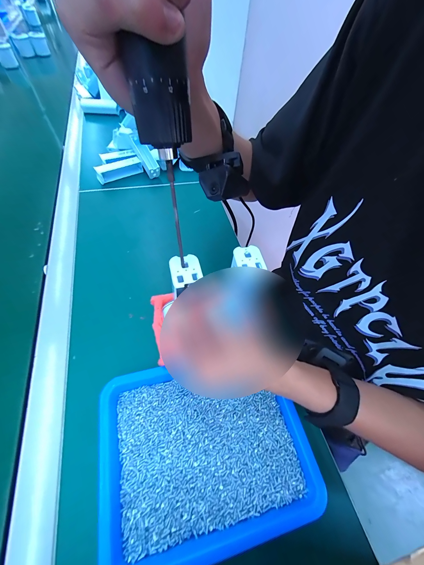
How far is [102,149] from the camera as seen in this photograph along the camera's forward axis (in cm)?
70.4

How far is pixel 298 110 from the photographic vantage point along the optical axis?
24.3 cm

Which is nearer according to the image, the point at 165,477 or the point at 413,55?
the point at 413,55

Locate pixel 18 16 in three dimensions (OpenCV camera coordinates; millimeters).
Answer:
(-1431, -1971, 1657)

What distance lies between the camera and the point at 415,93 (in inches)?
6.42

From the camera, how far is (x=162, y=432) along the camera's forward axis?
10.16 inches

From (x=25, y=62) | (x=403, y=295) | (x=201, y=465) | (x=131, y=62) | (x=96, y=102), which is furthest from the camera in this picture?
(x=25, y=62)

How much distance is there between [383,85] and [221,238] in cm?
34.8

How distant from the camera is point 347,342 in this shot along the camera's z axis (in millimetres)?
304

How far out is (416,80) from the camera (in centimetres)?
16.1

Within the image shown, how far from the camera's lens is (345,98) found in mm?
200

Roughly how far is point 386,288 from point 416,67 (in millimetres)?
181

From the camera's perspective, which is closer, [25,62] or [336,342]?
[336,342]

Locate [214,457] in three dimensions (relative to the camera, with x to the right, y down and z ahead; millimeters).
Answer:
(3, 193, 247)

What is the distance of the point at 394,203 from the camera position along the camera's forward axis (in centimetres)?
19.8

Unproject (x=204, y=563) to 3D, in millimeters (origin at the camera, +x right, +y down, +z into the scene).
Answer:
(-6, 245, 195)

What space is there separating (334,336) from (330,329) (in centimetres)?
1.2

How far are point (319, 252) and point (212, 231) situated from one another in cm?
26.4

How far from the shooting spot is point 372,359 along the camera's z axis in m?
0.28

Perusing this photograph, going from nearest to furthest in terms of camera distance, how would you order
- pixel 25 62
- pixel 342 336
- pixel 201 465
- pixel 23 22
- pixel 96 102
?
pixel 201 465 < pixel 342 336 < pixel 96 102 < pixel 25 62 < pixel 23 22

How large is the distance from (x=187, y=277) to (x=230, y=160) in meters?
0.12

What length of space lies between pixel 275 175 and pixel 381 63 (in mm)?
121

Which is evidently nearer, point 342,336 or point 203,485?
point 203,485
